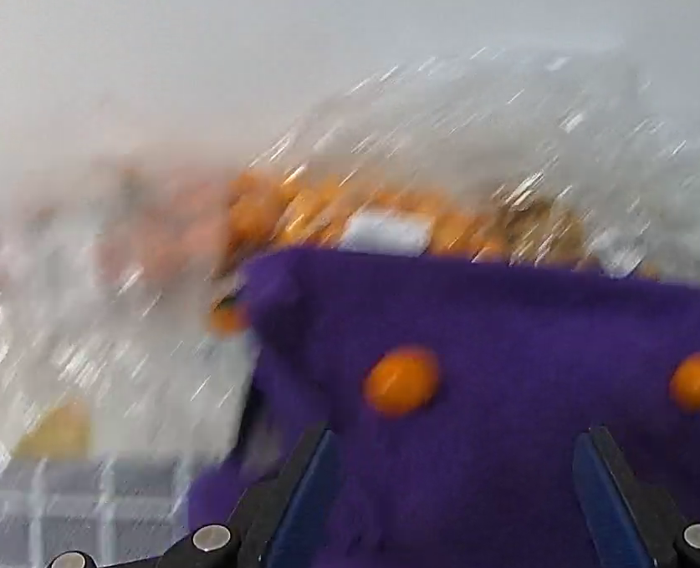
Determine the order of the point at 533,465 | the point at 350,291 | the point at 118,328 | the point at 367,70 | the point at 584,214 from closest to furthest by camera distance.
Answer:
the point at 533,465, the point at 118,328, the point at 350,291, the point at 584,214, the point at 367,70

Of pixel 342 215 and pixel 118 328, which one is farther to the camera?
pixel 342 215

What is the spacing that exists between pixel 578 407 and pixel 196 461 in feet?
0.707

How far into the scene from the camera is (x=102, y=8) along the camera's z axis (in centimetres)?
34.5

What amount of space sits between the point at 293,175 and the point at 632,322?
262 millimetres

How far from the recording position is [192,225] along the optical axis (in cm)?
33.0

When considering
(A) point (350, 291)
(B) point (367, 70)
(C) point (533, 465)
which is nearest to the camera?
(C) point (533, 465)

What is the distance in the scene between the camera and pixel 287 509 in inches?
3.33

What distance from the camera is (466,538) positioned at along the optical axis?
21.5cm

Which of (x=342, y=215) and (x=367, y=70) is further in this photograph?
(x=367, y=70)

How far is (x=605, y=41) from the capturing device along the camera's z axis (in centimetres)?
36.6

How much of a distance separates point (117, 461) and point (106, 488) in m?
0.017

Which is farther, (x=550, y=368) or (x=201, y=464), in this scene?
(x=550, y=368)

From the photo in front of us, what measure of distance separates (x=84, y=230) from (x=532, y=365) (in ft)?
0.957

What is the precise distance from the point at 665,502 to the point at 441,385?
0.215 metres

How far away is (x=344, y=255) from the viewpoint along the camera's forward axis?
12.88 inches

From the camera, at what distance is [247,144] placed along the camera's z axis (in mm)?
428

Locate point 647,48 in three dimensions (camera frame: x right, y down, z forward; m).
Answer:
(0.251, -0.216, 0.365)

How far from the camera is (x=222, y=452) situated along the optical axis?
0.838 feet

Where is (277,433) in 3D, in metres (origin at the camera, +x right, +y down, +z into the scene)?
(-0.038, 0.073, 0.246)

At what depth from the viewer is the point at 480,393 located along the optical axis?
0.281 m

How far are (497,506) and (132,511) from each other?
0.597 feet

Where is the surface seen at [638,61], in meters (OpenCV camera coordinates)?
(0.245, -0.204, 0.374)
